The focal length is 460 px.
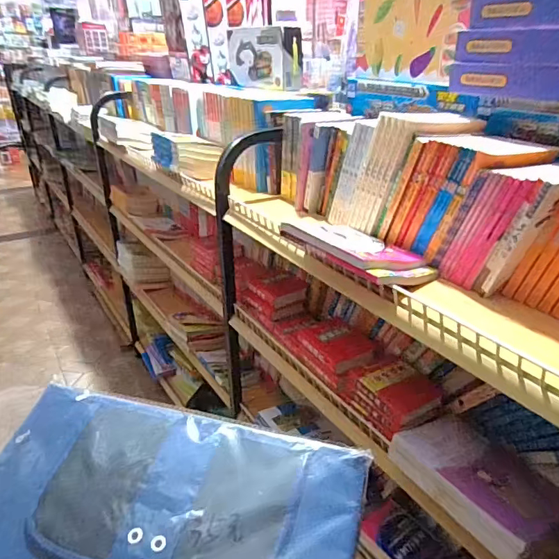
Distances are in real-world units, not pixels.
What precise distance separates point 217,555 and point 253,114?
102.1 cm

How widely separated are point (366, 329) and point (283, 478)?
64.6 cm

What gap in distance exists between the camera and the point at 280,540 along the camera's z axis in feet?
1.158

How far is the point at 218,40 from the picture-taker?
5.721 ft

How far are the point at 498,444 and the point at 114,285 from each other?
2.431 meters

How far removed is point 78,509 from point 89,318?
239.3cm

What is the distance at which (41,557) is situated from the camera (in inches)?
14.10

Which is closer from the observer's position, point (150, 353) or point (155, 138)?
point (155, 138)

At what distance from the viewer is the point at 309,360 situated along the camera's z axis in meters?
0.988

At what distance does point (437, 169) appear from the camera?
726 mm

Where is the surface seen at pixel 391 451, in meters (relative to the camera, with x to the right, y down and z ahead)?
(0.186, 0.287, 0.742)

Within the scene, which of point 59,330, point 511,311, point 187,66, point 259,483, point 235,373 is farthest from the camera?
point 59,330

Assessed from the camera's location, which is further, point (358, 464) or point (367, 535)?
point (367, 535)

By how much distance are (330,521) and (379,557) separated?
664mm

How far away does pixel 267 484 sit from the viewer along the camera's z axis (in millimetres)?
383

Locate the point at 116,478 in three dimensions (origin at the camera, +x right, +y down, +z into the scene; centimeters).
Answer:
(-13.8, 17.0, 39.8)

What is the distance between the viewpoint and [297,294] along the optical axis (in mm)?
1188

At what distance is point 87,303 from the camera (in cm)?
275.7

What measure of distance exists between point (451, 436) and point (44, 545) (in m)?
0.652

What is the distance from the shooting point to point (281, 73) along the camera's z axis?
1.446m

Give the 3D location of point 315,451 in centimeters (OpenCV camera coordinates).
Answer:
(3.3, 15.3, 40.1)

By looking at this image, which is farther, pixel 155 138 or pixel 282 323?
pixel 155 138

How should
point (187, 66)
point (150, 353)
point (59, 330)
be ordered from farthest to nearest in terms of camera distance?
point (59, 330) > point (150, 353) > point (187, 66)
